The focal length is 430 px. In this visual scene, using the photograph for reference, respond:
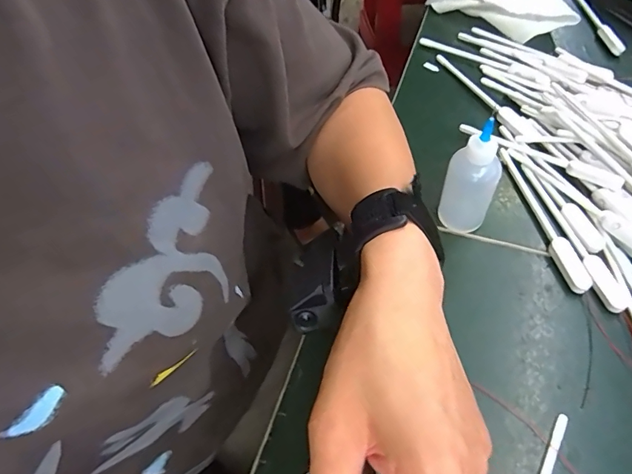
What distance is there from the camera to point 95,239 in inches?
8.57

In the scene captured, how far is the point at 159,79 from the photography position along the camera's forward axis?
0.22 metres

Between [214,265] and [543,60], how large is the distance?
0.38 m

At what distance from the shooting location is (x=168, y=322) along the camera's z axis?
0.27 m

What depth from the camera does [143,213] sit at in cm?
23.4

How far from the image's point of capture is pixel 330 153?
30.9cm

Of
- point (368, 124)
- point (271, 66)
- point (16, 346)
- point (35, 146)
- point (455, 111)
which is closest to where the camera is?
point (35, 146)

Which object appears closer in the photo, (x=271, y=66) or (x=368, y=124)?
(x=271, y=66)

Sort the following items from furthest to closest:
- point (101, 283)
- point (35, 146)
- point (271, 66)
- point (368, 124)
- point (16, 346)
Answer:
1. point (368, 124)
2. point (271, 66)
3. point (101, 283)
4. point (16, 346)
5. point (35, 146)

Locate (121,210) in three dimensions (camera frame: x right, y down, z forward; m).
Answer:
(-0.091, -0.013, 0.224)

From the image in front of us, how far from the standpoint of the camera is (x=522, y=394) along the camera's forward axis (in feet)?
0.90

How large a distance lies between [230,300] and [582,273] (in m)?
0.26

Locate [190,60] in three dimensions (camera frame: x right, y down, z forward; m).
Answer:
(-0.062, -0.090, 0.231)

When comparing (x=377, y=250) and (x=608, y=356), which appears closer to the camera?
(x=377, y=250)

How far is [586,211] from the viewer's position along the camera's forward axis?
12.78 inches

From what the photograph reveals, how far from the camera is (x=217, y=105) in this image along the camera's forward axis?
25.2 cm

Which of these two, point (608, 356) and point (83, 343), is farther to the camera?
point (608, 356)

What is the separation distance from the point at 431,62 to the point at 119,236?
1.182 ft

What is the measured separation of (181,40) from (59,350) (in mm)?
158

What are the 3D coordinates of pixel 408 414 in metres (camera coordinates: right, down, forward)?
(0.036, 0.067, 0.163)

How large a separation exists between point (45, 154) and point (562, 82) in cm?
41.8

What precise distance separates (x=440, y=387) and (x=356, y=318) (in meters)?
0.04

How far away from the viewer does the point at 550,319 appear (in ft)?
0.98
